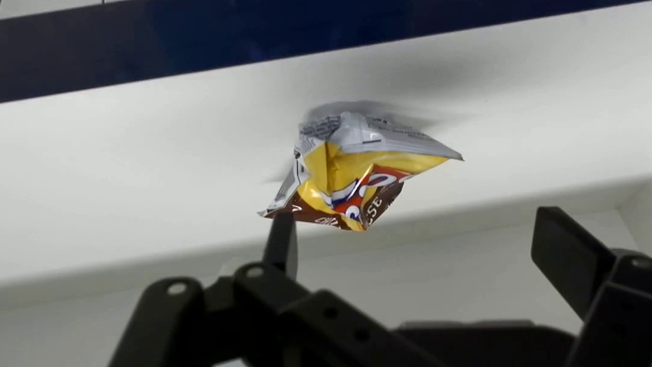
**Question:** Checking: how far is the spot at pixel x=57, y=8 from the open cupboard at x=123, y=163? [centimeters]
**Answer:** 69.8cm

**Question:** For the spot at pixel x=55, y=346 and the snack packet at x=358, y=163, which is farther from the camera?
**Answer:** the spot at pixel x=55, y=346

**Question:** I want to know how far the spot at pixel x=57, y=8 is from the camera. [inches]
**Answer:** 32.4in

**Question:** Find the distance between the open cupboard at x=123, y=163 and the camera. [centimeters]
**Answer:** 31.0cm

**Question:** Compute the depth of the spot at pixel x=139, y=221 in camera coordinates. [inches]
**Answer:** 15.1in

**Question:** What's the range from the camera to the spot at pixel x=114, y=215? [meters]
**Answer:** 0.371m

